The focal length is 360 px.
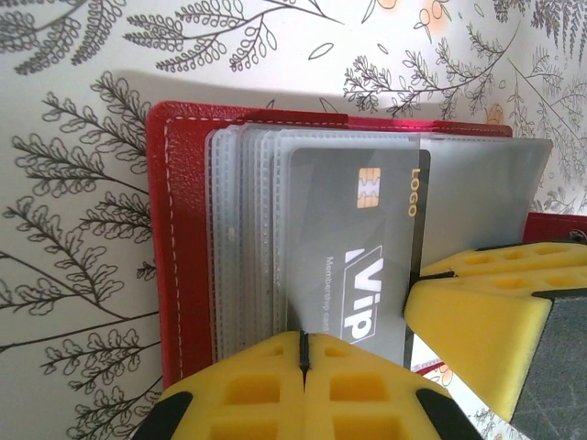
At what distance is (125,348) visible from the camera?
0.082 meters

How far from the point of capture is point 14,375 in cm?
7.0

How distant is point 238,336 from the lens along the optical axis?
9.0cm

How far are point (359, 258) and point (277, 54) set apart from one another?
0.198 ft

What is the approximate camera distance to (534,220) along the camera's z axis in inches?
6.72

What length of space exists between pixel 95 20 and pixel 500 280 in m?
0.122

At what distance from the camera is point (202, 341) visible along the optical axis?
0.285 feet

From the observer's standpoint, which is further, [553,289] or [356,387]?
[553,289]

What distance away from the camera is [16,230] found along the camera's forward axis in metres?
0.067

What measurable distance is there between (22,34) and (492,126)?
0.183m

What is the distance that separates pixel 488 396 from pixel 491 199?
7.3cm

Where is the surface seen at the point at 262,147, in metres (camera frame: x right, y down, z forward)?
(-0.007, -0.016, 0.076)

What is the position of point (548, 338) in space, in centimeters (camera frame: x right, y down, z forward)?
(6.4, 3.0, 8.9)

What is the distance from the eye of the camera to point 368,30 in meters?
0.117

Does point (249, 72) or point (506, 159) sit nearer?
point (249, 72)

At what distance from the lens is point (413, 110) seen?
136mm

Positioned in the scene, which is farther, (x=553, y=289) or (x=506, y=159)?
(x=506, y=159)
